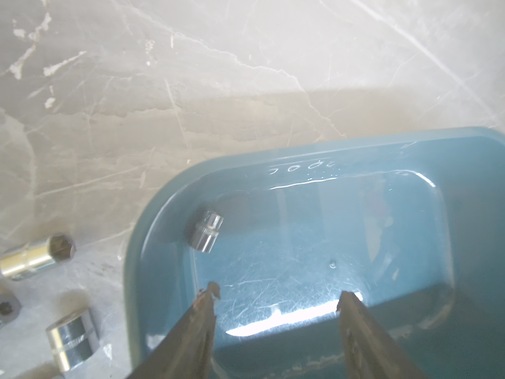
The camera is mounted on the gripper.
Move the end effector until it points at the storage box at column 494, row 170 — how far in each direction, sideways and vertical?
149mm right / 31mm up

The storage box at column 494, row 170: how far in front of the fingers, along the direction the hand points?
69mm

